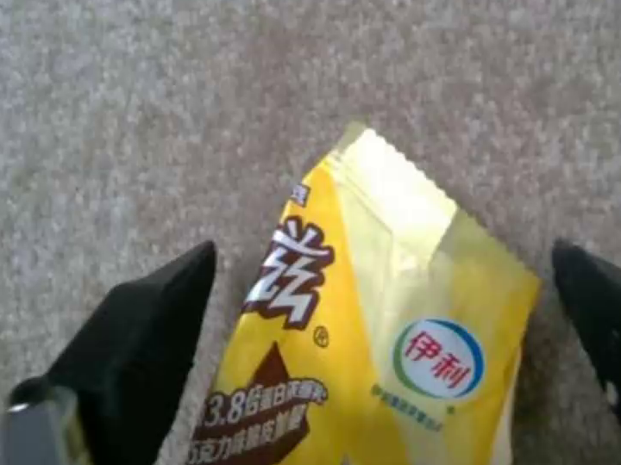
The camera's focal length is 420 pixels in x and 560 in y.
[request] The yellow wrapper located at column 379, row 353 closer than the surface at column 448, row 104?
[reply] Yep.
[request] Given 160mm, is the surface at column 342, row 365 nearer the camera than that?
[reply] Yep.
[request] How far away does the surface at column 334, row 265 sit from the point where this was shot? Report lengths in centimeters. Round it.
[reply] Approx. 10cm.
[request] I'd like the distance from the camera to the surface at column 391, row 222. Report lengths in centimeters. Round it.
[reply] Approx. 10cm.
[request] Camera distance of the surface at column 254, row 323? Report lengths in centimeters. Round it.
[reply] Approx. 10cm.
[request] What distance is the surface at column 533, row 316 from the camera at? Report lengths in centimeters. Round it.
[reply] Approx. 11cm.
